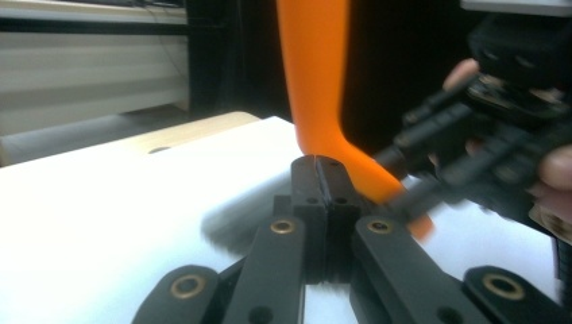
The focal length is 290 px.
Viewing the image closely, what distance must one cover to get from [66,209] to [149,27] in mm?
954

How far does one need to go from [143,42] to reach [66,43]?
30.6cm

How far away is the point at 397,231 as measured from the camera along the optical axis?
0.07 meters

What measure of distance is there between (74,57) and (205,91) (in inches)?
22.05

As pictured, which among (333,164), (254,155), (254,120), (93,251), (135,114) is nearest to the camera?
(333,164)

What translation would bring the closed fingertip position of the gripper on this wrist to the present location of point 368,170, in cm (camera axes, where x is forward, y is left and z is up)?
(2.9, -3.1, 0.3)

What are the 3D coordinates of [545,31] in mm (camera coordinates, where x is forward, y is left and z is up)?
(127, -113, 57)

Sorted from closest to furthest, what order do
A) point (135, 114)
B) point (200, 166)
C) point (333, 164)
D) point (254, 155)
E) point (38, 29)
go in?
point (333, 164), point (200, 166), point (254, 155), point (38, 29), point (135, 114)

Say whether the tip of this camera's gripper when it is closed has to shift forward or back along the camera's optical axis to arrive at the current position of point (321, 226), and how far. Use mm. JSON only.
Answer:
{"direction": "back", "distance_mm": 33}

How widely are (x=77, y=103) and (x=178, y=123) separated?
47.4 cm

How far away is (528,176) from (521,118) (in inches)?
1.30

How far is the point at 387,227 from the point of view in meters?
0.07

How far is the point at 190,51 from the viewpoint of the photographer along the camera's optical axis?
140.7 centimetres

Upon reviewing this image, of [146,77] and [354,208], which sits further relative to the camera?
[146,77]

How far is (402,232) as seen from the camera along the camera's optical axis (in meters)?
0.07

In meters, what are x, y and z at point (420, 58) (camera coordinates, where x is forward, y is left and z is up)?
(0.913, -0.420, 0.324)

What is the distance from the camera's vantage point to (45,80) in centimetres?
117.0

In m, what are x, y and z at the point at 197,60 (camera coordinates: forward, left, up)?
(1.425, 0.433, 0.498)

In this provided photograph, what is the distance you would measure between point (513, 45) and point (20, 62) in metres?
1.50

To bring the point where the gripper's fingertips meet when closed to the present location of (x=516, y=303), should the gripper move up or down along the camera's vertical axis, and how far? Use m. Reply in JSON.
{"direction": "down", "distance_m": 0.017}

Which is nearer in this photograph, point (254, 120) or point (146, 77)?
point (254, 120)

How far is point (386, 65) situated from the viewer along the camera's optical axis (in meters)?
0.97

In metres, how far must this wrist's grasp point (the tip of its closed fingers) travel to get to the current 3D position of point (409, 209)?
0.07

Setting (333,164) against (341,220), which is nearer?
(341,220)

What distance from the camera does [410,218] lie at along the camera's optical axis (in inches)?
5.98

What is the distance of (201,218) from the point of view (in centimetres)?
33.0

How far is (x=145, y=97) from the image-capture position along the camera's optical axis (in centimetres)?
149.1
